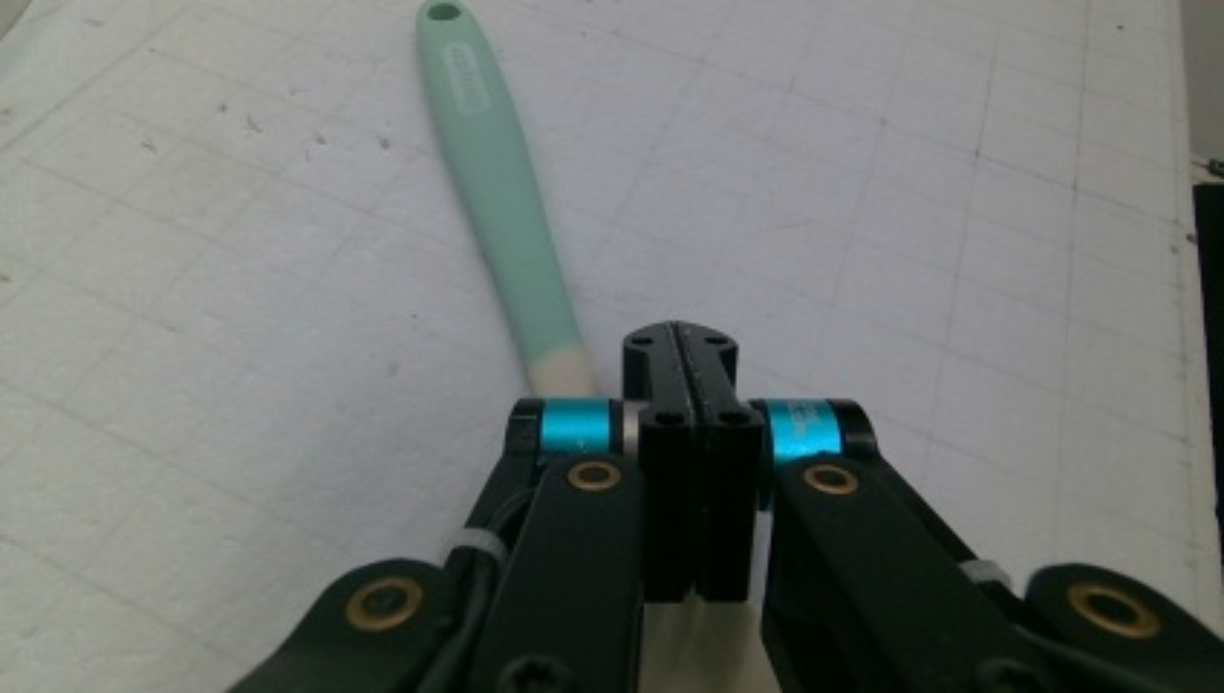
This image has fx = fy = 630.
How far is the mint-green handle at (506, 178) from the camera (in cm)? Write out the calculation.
Real size ≈ 1.6 cm
Opposite edges: (460, 194), (531, 170)
Size in pixels = sqrt((531 - 460)^2 + (194 - 170)^2) = 75 px
Depth = focal length * real size / size in pixels = 630 * 1.6 / 75 = 13.4 cm
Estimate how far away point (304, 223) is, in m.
0.129
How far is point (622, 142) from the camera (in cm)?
14.6
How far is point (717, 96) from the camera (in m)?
0.156
